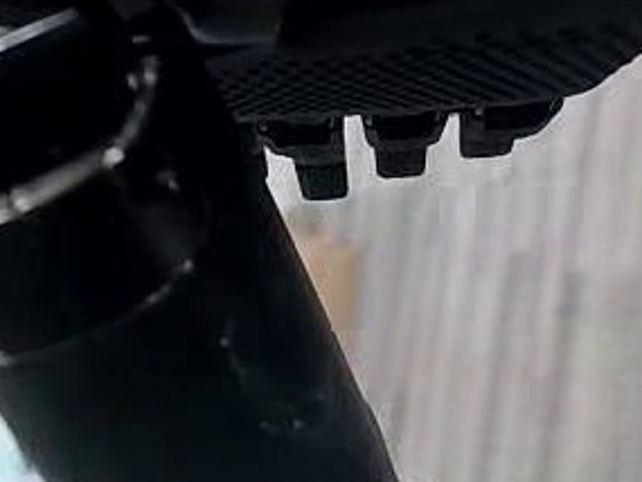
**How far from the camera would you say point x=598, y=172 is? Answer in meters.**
That's 0.770 meters.

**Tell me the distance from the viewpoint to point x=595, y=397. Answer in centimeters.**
69.8 centimeters from the camera.

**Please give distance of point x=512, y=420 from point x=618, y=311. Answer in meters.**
0.180 meters

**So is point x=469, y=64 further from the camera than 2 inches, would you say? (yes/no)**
yes

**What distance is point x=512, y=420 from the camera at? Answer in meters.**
Roughly 0.783 meters.

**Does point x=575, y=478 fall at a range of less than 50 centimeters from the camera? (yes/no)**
no

